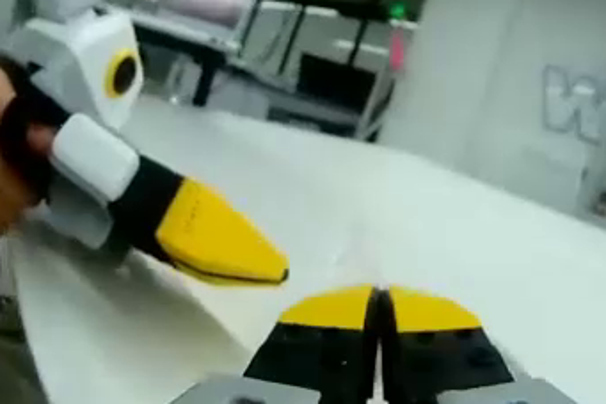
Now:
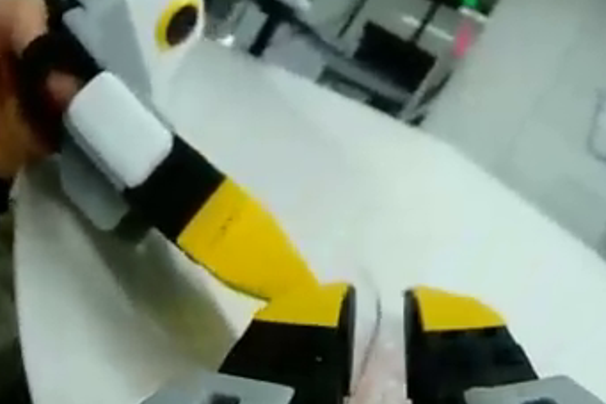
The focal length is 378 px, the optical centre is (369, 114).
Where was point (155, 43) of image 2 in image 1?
[105, 94]
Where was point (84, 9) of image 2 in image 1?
[45, 70]
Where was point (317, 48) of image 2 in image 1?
[258, 90]
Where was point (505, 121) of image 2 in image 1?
[457, 119]
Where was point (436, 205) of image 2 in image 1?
[398, 204]
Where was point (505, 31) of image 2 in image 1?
[437, 32]
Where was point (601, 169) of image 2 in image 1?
[562, 141]
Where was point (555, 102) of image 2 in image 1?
[500, 88]
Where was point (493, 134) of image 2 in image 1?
[447, 133]
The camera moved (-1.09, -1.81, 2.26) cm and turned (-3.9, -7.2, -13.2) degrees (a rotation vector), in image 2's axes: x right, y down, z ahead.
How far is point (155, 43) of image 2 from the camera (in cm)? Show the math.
Match in image 1: (105, 94)
Lens distortion: too large to triangulate
Estimated depth ≈ 14.7 cm
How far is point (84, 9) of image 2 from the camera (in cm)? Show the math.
Match in image 1: (45, 70)
Lens distortion: too large to triangulate
Estimated depth ≈ 11.5 cm
